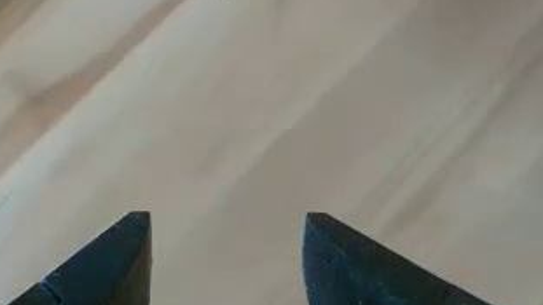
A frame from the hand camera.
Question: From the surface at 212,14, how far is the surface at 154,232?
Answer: roughly 118 millimeters

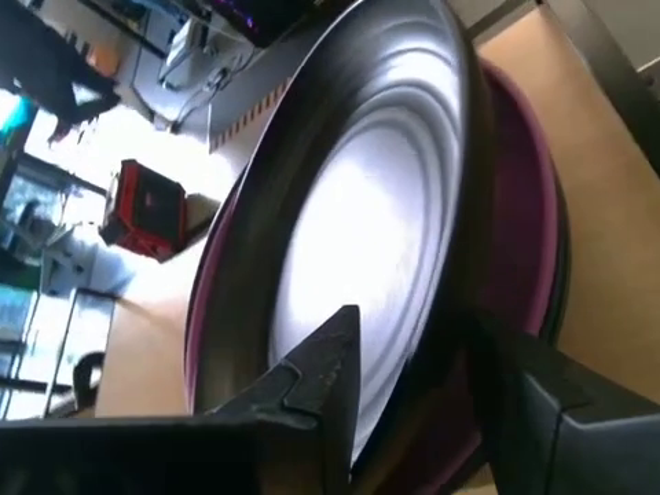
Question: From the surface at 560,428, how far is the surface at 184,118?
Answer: roughly 3605 millimeters

